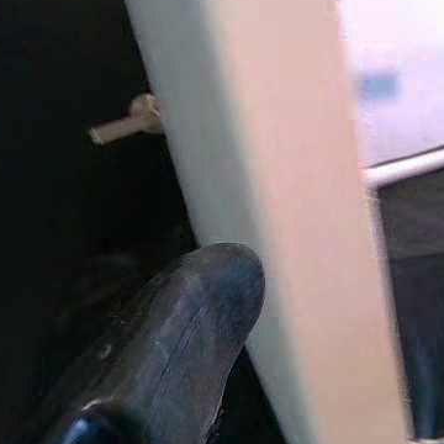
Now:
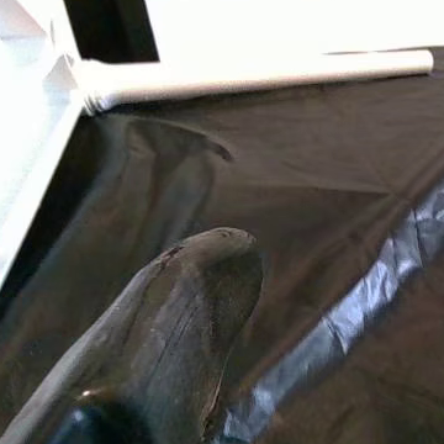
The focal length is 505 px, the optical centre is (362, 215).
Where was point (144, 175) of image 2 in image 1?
hidden
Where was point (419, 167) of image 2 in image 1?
out of view
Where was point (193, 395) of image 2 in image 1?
on the gripper
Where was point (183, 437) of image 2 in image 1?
on the gripper
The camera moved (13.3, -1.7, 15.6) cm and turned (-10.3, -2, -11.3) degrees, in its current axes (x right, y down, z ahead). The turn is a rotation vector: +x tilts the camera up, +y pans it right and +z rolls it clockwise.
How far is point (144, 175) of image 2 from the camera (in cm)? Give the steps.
Match in image 1: hidden, so can't triangulate
Depth ~ 37.7 cm
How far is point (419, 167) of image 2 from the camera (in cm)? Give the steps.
Match in image 1: out of view, so can't triangulate
Depth ~ 39.2 cm
